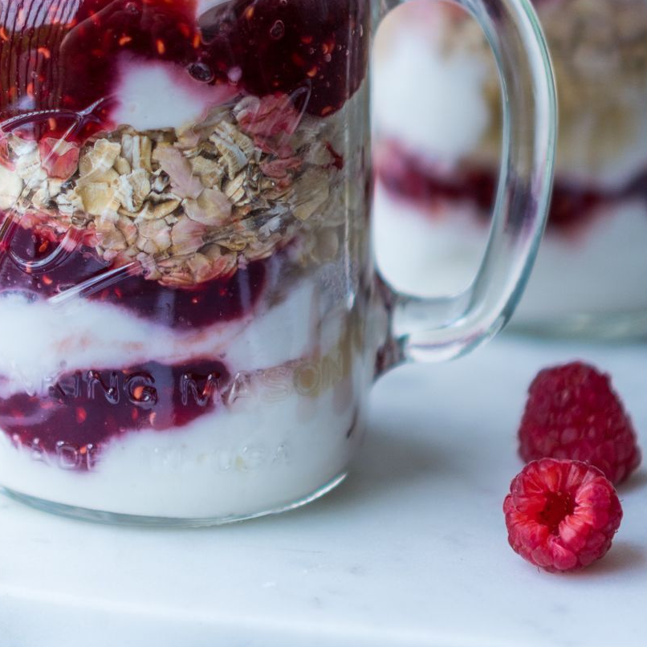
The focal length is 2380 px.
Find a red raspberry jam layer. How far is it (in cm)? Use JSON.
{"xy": [138, 19], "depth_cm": 38.3}
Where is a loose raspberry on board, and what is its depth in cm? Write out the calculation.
Pixel: (560, 515)
Edge pixels: (504, 499), (616, 529)
Apparent size = √((616 − 504)² + (529 − 499)²) = 116 px
True size ≈ 1.9 cm
Distance = focal length × true size / apparent size = 2380 × 1.9 / 116 = 39.0 cm
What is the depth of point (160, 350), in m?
0.392
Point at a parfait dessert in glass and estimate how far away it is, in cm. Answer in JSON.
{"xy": [177, 121], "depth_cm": 38.3}
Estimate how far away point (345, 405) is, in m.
0.412
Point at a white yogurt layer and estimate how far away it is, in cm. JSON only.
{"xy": [197, 453], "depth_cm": 39.7}
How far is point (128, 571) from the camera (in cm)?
38.9
